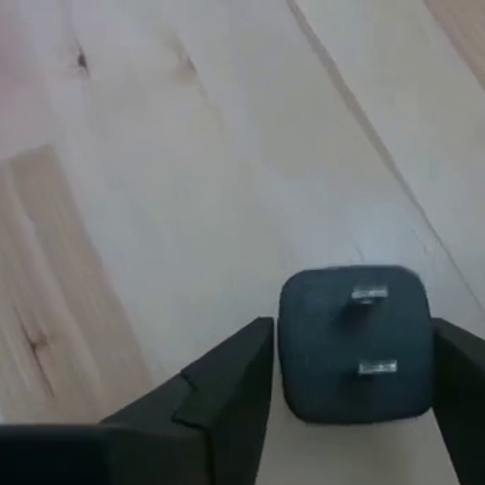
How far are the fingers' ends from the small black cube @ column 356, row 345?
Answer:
0.017 m
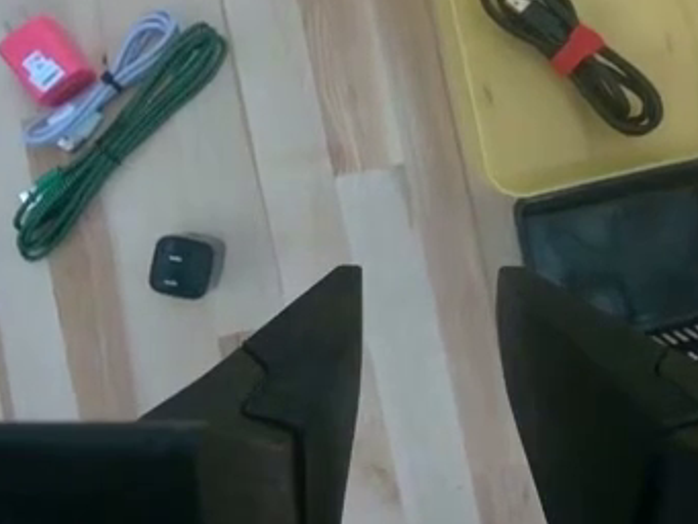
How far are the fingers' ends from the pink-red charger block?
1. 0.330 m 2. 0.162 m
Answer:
1.
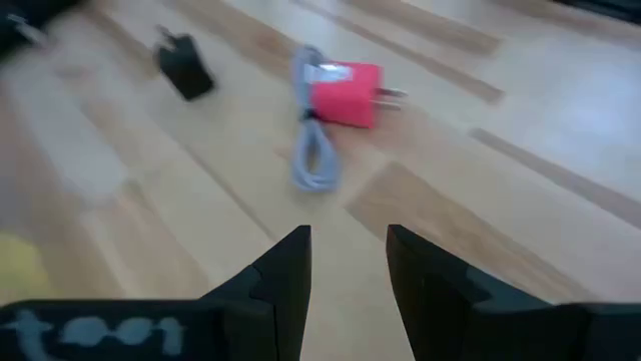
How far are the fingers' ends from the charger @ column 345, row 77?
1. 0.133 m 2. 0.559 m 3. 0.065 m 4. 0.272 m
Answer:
1.
